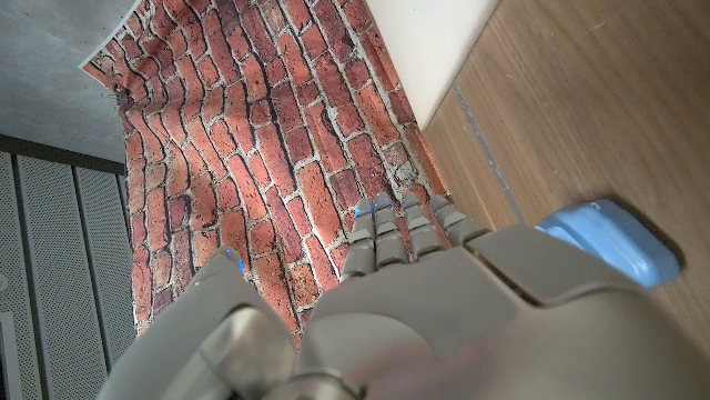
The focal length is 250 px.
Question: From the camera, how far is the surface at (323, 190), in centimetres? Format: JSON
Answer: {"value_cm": 58.8}

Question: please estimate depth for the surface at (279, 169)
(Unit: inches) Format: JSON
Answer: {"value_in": 24.5}

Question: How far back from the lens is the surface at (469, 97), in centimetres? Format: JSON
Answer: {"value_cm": 29.8}

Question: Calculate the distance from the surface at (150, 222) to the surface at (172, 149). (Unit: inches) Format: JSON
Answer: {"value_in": 9.0}

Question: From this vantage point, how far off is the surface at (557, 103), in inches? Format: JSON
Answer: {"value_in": 6.9}

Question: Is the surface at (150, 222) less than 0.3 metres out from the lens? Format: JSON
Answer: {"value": false}

